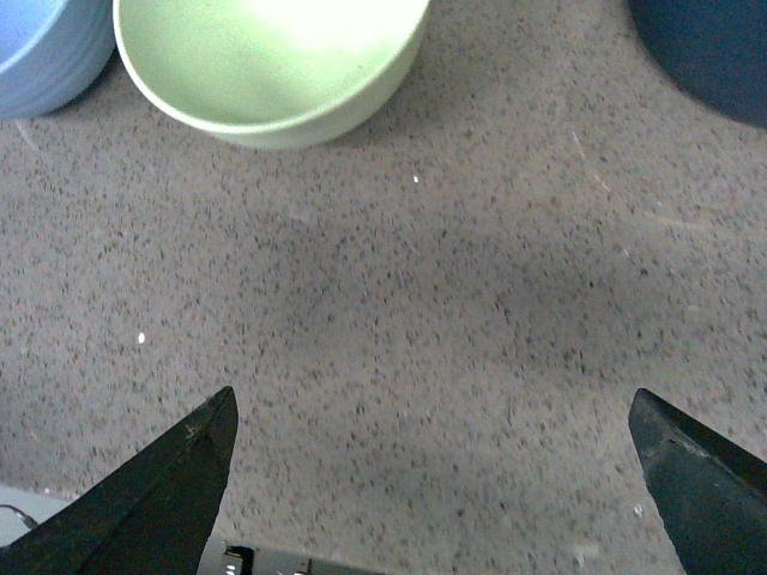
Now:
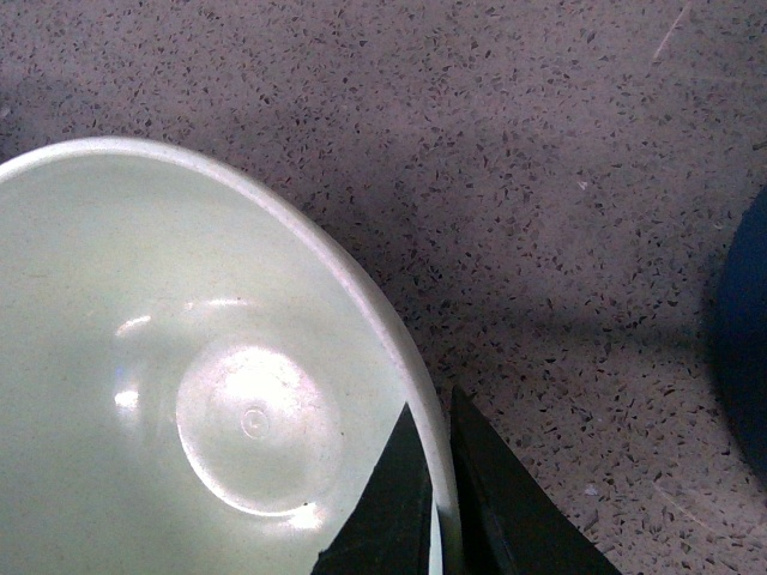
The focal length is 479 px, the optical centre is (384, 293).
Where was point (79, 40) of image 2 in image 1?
out of view
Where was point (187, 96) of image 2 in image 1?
out of view
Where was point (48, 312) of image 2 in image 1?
out of view
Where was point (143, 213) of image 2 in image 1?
out of view
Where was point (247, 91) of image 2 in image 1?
out of view
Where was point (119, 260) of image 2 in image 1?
out of view
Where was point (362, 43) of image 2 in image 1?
out of view
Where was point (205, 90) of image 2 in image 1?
out of view
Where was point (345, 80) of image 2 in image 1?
out of view
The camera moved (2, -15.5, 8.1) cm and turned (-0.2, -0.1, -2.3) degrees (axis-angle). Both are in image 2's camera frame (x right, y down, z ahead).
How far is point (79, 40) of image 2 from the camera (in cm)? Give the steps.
Same point in image 1: out of view, so can't triangulate
Depth ≈ 20.0 cm
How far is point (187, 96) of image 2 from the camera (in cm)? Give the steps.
Same point in image 1: out of view, so can't triangulate
Depth ≈ 18.7 cm
